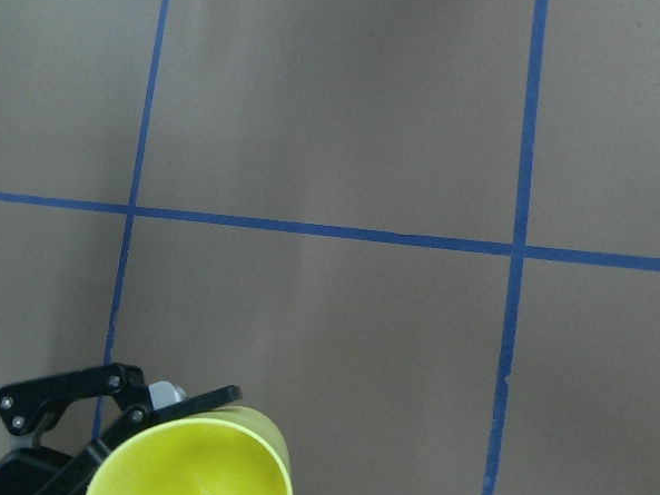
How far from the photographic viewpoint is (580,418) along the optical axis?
0.388 m

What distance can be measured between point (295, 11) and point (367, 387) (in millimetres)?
370

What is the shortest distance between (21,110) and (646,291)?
0.698m

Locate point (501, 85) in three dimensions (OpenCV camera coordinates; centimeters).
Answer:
(14.4, -13.7, 43.5)

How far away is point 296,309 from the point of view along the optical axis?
1.571 feet

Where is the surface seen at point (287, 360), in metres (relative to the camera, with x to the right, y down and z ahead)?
(-0.039, 0.106, 0.477)

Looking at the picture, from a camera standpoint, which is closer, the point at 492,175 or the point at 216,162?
the point at 492,175

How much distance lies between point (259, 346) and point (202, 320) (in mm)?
70

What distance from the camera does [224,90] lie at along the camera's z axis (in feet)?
1.749

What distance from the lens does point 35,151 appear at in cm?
62.0

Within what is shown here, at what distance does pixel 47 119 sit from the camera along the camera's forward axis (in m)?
0.618

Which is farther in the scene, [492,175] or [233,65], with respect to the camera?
[233,65]

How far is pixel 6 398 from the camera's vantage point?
0.241 meters

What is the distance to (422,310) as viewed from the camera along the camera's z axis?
17.25 inches

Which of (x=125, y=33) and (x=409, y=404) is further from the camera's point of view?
(x=125, y=33)

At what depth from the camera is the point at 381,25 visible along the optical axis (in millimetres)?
479

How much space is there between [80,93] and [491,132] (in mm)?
470

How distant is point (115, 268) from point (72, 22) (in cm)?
31.3

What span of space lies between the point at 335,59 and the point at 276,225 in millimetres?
169

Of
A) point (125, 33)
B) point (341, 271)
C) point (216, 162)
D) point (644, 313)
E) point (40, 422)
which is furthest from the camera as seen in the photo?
point (125, 33)

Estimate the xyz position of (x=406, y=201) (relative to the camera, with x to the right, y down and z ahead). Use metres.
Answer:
(0.068, -0.040, 0.453)

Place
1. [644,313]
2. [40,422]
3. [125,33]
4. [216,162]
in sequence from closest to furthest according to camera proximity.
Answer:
1. [40,422]
2. [644,313]
3. [216,162]
4. [125,33]

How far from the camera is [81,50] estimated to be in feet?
2.000
